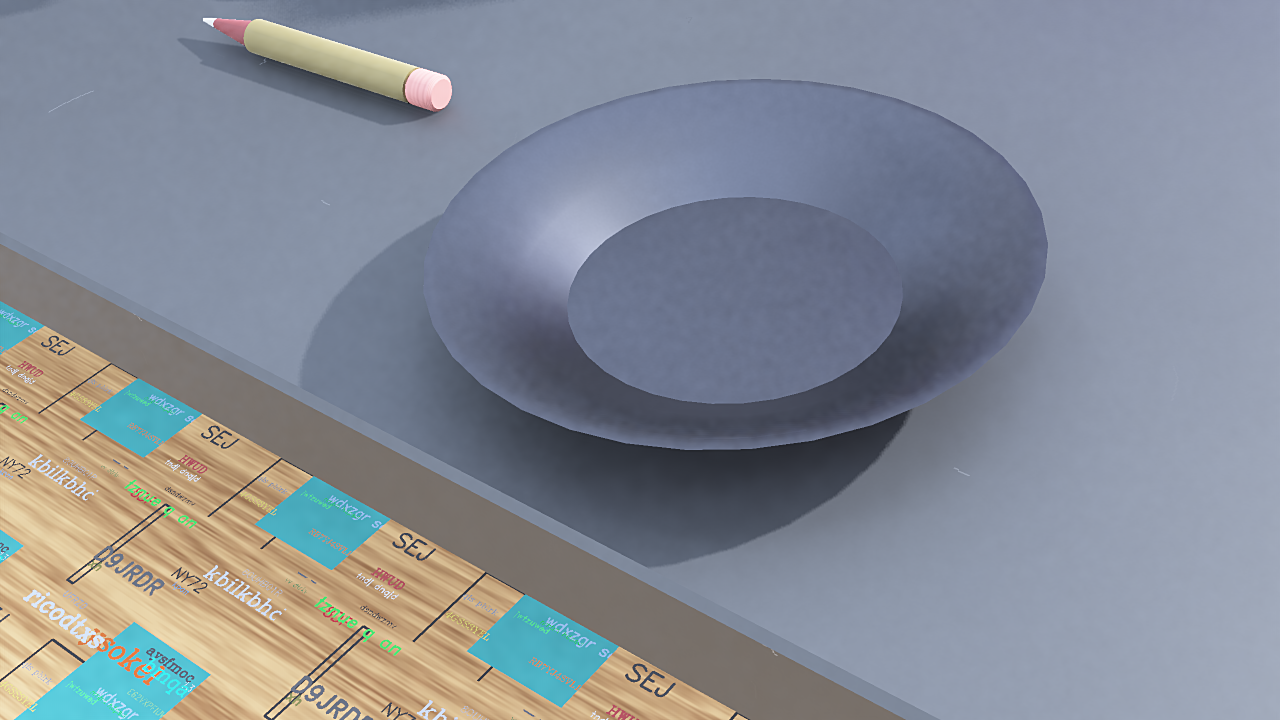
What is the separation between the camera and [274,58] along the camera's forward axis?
1.560ft

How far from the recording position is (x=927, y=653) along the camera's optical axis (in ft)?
0.93

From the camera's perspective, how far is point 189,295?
39.1cm

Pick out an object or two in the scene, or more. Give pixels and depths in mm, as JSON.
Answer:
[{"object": "pen", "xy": [340, 62], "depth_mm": 458}]

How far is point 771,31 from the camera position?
0.47 metres

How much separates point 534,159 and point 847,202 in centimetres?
7.8

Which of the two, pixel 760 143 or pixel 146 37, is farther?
pixel 146 37

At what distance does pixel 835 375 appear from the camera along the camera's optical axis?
339 mm

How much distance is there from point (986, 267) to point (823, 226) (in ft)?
0.16

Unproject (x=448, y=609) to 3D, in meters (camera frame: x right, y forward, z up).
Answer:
(-0.144, 1.177, -0.188)

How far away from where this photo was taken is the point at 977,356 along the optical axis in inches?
12.44

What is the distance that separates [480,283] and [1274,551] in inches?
6.96

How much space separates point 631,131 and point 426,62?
0.10m

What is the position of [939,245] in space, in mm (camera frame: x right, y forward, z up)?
(69, 363, 26)

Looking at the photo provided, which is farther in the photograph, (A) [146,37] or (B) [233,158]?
(A) [146,37]

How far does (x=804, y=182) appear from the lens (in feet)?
1.29

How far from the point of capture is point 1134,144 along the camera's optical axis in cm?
40.4

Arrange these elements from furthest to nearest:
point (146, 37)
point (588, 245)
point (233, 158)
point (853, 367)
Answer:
point (146, 37)
point (233, 158)
point (588, 245)
point (853, 367)
